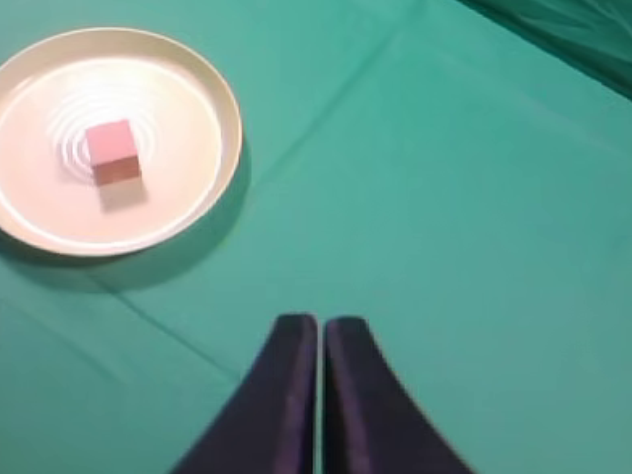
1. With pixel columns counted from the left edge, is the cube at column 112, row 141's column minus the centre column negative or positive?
negative
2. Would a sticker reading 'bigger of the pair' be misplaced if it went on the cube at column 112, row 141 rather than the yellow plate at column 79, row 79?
yes
